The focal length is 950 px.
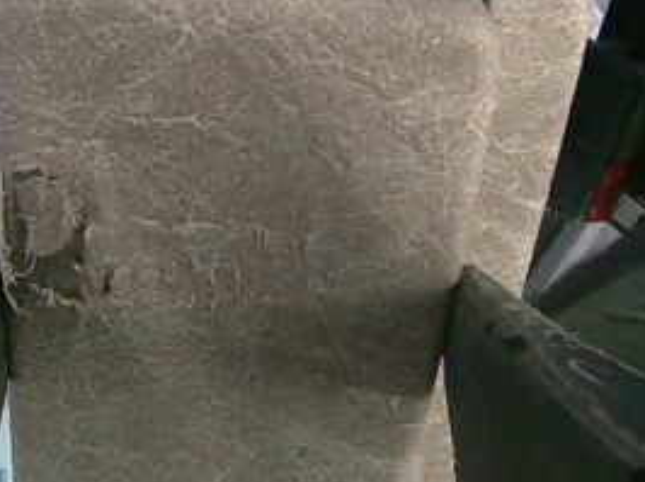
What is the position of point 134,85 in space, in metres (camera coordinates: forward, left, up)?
(0.121, 0.025, 0.020)

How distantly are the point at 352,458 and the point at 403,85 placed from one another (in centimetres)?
6.3

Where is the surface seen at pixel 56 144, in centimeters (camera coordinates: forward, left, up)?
(12.4, 3.6, 1.3)

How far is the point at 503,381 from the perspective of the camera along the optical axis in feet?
0.37

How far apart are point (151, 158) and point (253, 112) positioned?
1.5 centimetres

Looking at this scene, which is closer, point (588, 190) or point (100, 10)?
point (100, 10)

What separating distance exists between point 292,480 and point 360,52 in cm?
7.2

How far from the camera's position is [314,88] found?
0.400 ft

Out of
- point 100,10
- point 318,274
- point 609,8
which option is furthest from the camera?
point 609,8

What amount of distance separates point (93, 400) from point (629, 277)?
0.11 metres

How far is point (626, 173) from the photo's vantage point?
27.2cm

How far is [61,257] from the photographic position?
0.431 ft

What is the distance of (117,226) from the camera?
13.0 centimetres

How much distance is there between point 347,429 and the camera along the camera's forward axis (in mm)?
151

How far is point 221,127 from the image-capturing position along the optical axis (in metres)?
0.12

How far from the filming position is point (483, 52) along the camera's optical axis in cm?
12.2

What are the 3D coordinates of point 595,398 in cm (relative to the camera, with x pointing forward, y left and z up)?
(9.5, -2.6, -1.5)

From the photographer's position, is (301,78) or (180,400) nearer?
(301,78)

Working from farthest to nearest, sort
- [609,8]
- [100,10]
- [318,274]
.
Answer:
[609,8] > [318,274] > [100,10]

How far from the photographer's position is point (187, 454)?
0.15 meters

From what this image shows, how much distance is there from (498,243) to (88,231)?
0.07 m

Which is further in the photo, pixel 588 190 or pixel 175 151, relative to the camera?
pixel 588 190

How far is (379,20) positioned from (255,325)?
48 mm
